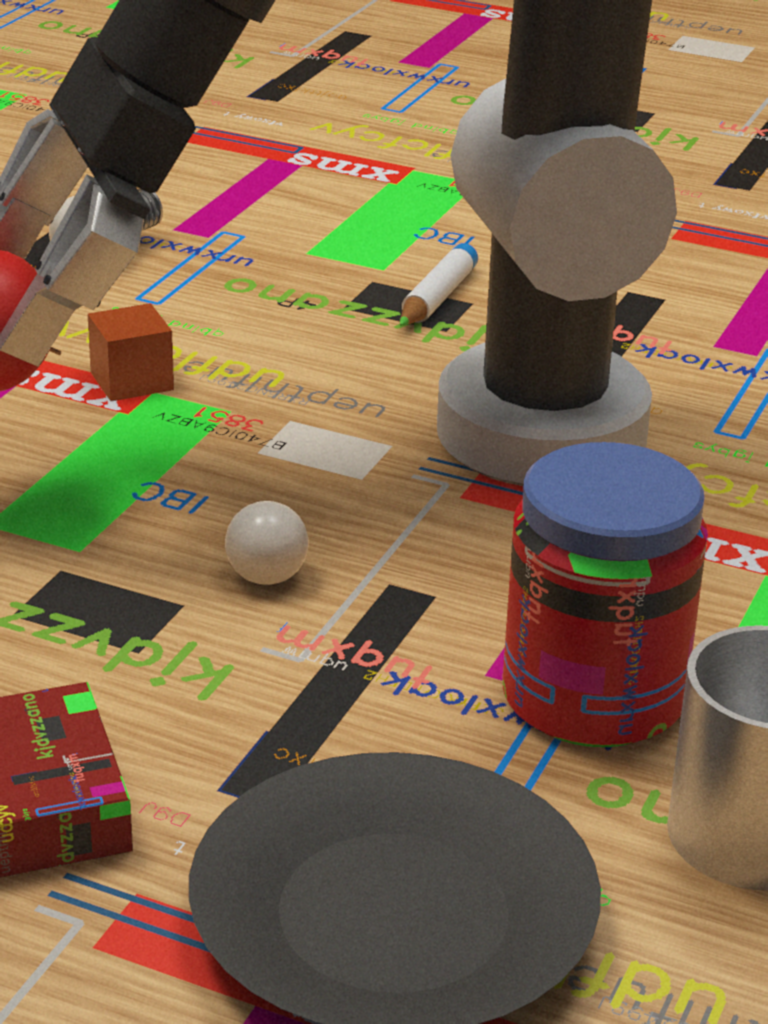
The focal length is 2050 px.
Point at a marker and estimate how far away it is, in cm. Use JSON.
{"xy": [438, 284], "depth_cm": 123.7}
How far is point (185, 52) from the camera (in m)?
0.92
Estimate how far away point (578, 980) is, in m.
0.77
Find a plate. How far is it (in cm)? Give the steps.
Position in the image: (394, 891)
Edges: (189, 888), (600, 888)
Span in pixels = 600 - 189 = 411 px
Physical span ~ 15.6 cm
Distance = focal length * physical span / span in pixels = 2050 * 15.6 / 411 = 77.8 cm
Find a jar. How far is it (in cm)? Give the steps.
Position in the image: (603, 593)
Edges: (582, 745), (621, 443)
Span in pixels = sqrt((621 - 582)**2 + (745 - 443)**2) = 305 px
Physical span ~ 13.1 cm
Distance = focal length * physical span / span in pixels = 2050 * 13.1 / 305 = 88.0 cm
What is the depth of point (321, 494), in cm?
105.7
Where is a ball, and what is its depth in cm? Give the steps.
Position in the image: (266, 542)
Edges: (266, 501), (266, 584)
Span in pixels = 584 - 501 = 83 px
Physical span ~ 3.9 cm
Distance = focal length * physical span / span in pixels = 2050 * 3.9 / 83 = 96.3 cm
